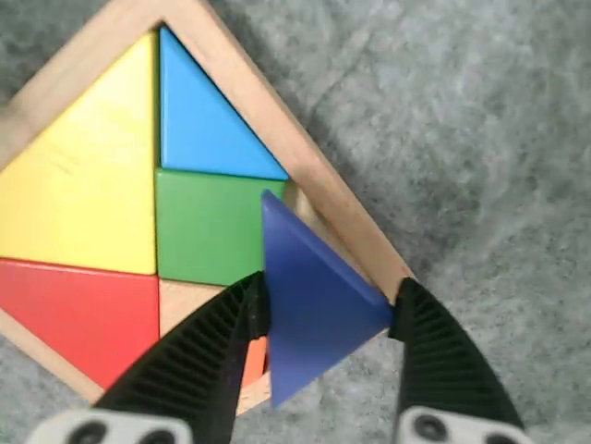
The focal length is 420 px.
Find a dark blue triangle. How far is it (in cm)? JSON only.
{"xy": [314, 296], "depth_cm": 11.9}
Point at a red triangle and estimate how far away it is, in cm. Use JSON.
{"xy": [75, 310], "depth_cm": 13.5}
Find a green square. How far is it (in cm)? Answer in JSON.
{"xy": [208, 227], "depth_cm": 12.1}
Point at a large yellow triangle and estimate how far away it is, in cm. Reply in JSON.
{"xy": [84, 185], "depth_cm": 11.9}
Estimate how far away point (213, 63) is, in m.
0.105
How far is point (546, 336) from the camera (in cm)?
15.1
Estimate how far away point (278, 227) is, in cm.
11.0
